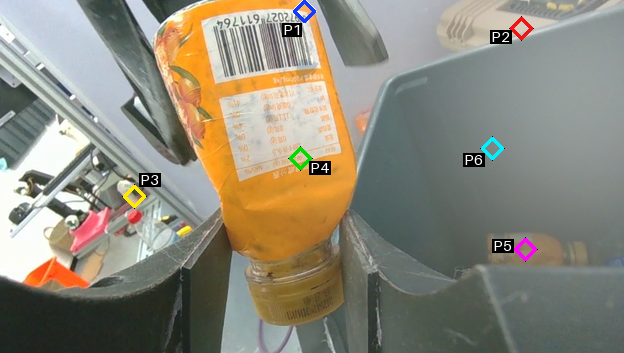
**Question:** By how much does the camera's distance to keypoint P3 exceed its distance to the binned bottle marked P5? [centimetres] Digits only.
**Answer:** 91.3

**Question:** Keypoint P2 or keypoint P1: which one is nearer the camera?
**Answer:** keypoint P1

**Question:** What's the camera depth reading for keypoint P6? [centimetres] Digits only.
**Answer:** 43.3

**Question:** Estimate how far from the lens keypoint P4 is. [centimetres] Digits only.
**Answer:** 11.9

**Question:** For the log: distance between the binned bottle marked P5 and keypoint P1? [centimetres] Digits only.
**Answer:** 48.5

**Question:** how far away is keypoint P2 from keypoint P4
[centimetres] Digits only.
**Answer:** 61.4

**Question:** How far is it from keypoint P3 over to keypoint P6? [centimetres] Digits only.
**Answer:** 133.7

